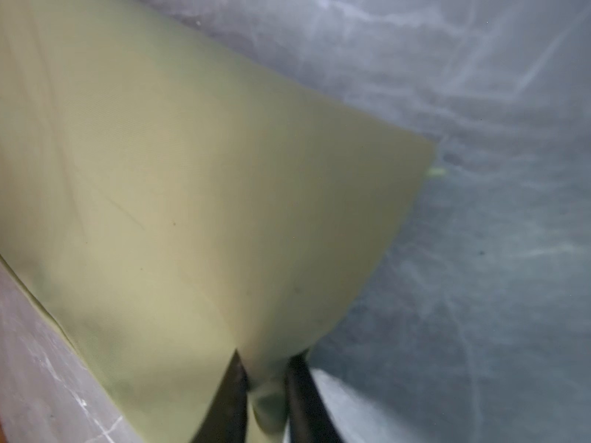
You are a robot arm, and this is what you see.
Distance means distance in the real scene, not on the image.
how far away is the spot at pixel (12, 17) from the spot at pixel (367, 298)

Approximately 22.8 cm.

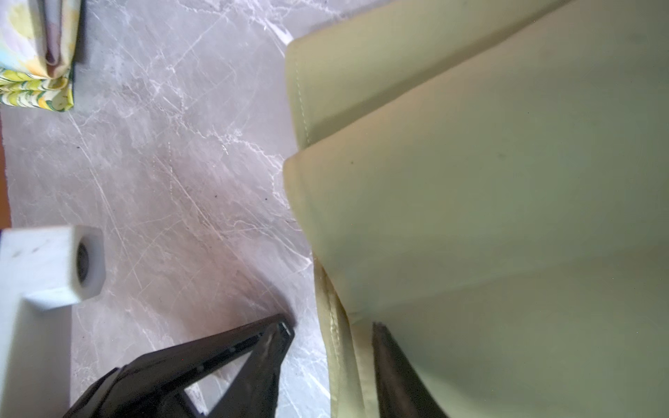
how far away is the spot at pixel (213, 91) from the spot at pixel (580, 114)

Approximately 18.5 cm.

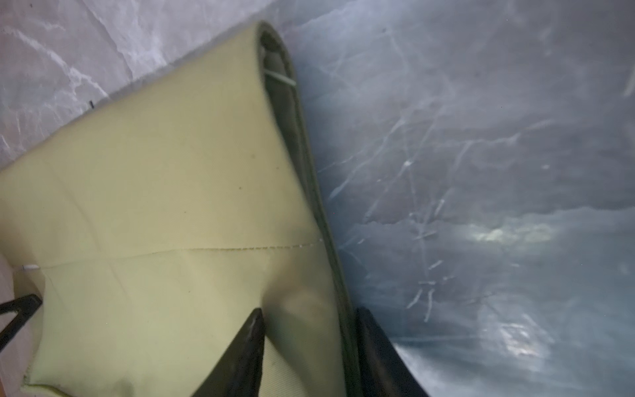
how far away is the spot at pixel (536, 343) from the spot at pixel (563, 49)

Approximately 8.6 cm.

